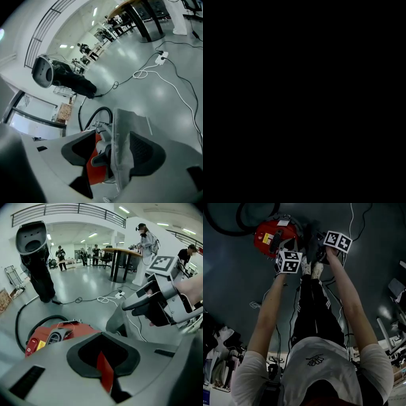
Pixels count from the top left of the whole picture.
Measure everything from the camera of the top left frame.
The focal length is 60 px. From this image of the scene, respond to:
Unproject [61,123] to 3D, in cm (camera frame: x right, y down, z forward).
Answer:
(-171.6, 91.9, 235.1)

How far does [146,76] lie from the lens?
0.494 meters

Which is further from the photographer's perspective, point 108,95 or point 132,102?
point 108,95

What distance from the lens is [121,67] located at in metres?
0.878

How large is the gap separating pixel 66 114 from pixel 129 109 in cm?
254.5

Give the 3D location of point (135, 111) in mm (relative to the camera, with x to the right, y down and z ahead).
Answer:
(301, 88, 481)

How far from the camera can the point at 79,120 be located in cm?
136.8

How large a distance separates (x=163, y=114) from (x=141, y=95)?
0.251 m

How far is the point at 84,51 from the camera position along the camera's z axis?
2.809 metres

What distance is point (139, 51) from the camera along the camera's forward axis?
691 millimetres

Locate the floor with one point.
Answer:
(181, 71)

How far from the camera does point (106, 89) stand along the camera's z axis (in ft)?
3.137

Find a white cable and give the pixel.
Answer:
[142,74]

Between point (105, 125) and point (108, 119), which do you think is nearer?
point (105, 125)

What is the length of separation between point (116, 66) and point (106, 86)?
1.471 feet

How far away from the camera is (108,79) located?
1057 millimetres

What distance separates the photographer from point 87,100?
1411 mm

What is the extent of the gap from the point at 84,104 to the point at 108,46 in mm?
3007

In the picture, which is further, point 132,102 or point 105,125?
point 132,102
